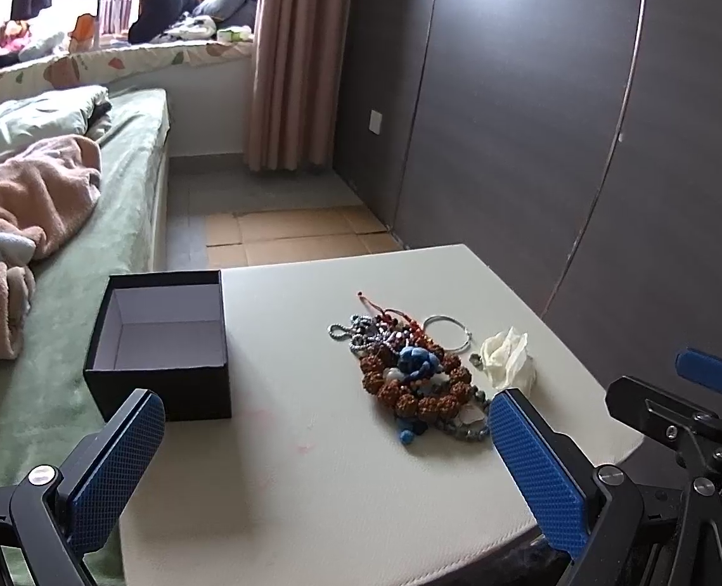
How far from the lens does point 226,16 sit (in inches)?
57.62

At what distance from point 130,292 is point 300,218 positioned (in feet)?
4.055

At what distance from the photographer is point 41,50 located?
128.0 centimetres

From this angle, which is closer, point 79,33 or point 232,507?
point 232,507

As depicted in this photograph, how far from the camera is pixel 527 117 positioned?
0.788 meters

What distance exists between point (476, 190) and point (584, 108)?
1.337 feet

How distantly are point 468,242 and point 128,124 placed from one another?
1025mm

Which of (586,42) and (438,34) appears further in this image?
(438,34)

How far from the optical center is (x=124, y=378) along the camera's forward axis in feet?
0.722

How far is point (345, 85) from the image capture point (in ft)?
5.518

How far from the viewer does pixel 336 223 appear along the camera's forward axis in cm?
150.1

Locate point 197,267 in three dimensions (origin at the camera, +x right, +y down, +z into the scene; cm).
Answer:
(-51.4, -7.8, 115.3)

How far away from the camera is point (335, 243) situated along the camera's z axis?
1.382 metres

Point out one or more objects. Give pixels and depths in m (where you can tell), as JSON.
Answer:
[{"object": "silver bangle", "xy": [447, 332]}, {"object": "bed", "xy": [68, 302], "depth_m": 0.330}, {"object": "open black box", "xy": [161, 344], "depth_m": 0.314}, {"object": "cream table", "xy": [322, 503], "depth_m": 0.236}]

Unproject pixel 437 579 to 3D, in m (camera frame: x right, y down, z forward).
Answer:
(0.053, 0.183, 0.198)

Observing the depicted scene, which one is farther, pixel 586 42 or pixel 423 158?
pixel 423 158

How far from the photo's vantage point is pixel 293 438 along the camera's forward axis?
27.5 cm

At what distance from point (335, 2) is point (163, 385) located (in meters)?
1.738
